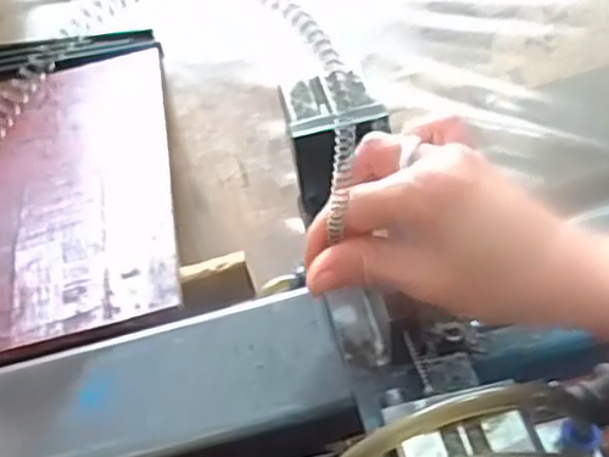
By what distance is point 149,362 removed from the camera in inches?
16.33

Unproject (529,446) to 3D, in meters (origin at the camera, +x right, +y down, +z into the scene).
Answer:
(0.086, 0.083, 0.295)

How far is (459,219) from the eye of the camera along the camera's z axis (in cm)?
31.6

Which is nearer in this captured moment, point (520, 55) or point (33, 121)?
point (33, 121)

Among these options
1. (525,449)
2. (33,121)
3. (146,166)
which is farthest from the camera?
(33,121)

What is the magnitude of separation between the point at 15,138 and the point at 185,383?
0.32 meters

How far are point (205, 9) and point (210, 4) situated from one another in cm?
1.3

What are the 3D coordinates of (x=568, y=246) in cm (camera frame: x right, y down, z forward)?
(10.7, 0.7, 31.2)

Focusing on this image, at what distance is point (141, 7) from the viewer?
0.85 m

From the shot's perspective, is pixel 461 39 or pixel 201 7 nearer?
pixel 461 39

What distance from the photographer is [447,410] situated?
302 millimetres

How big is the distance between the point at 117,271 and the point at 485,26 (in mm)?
459

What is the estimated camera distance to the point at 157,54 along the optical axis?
0.69 meters

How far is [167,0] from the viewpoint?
857mm

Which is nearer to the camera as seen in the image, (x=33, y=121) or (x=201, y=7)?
(x=33, y=121)

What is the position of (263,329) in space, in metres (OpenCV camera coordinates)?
(-0.023, 0.057, 0.420)

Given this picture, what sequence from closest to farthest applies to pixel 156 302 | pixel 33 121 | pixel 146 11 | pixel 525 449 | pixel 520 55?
pixel 525 449 < pixel 156 302 < pixel 33 121 < pixel 520 55 < pixel 146 11

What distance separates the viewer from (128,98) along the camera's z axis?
2.096 feet

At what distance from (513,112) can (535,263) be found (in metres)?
0.34

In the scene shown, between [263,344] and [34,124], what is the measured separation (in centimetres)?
33.6

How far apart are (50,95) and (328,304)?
1.284ft

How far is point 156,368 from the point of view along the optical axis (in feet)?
1.36

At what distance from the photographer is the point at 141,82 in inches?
25.79
